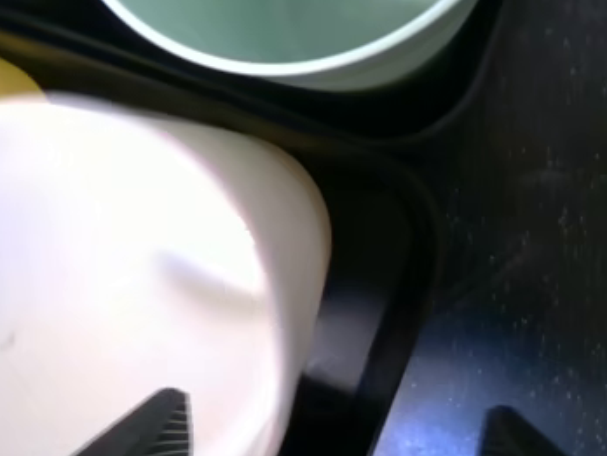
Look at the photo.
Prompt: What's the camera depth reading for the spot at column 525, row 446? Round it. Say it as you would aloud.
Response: Eight centimetres

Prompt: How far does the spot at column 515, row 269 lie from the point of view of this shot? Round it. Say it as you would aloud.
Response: Sixteen centimetres

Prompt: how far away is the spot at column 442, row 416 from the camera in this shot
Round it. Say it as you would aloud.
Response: Seventeen centimetres

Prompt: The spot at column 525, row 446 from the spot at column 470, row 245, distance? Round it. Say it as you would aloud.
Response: Nine centimetres

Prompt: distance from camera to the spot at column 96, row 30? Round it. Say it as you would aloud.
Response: Eighteen centimetres

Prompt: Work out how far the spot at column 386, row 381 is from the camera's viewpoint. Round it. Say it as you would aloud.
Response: Seventeen centimetres

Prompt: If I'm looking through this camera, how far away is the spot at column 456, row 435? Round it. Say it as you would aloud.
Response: Seventeen centimetres

